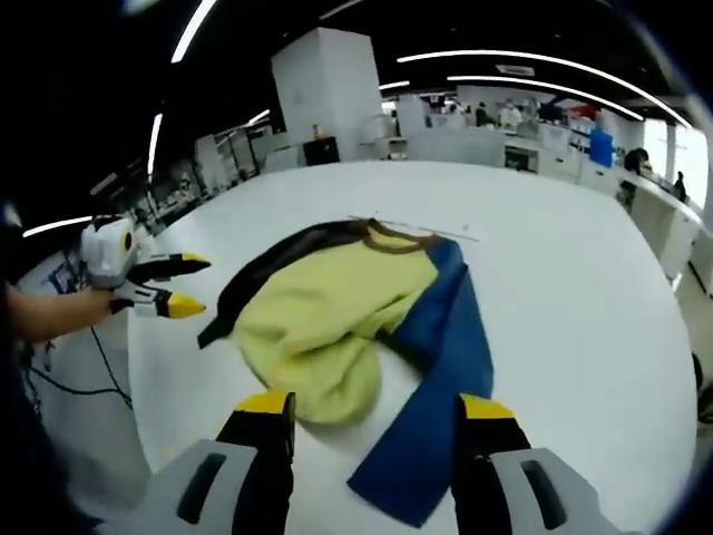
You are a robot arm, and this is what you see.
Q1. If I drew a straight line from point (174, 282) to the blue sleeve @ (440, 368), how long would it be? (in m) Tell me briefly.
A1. The segment joining point (174, 282) and the blue sleeve @ (440, 368) has a length of 0.623 meters.

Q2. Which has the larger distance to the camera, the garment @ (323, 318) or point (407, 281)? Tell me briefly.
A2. Ranking the garment @ (323, 318) and point (407, 281) by depth, the farther comes out as point (407, 281).

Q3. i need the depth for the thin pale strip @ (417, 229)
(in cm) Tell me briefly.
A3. From the viewpoint of this photo, the thin pale strip @ (417, 229) is 41.5 centimeters away.

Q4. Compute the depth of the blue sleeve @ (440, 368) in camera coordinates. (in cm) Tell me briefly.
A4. From the viewpoint of this photo, the blue sleeve @ (440, 368) is 16.4 centimeters away.

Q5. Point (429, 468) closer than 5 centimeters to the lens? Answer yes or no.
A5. No

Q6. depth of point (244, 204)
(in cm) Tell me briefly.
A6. Point (244, 204) appears at a camera distance of 87.6 centimeters.

